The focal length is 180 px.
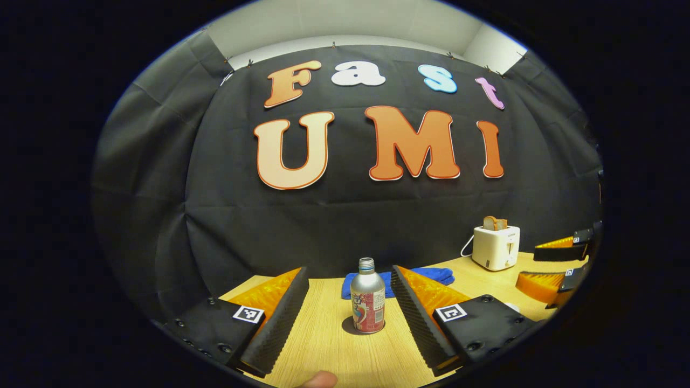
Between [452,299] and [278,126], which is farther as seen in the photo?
[278,126]

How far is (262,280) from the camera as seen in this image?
547 millimetres

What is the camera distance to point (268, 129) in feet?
1.97

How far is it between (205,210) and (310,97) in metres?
0.69

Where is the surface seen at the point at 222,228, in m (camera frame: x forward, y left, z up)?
(0.542, 0.480, -0.143)

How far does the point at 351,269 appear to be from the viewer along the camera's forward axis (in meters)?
0.59

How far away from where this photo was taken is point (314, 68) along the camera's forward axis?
654 millimetres

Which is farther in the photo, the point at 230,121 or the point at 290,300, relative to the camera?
the point at 230,121

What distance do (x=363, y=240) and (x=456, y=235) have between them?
393mm

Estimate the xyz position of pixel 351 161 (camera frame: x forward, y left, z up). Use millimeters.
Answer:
(585, -22, 137)

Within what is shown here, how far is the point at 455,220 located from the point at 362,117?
0.59 m

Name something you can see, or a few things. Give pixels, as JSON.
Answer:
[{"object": "table", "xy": [334, 350]}, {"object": "water bottle", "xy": [367, 296]}]

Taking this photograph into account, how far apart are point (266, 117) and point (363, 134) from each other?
16.59 inches

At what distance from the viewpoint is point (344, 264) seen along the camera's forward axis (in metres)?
0.59

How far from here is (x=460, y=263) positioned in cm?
53.4

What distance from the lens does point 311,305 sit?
1.339 feet

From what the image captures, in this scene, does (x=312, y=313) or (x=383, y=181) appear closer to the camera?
(x=312, y=313)

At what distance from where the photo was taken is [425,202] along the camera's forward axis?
1.912 feet
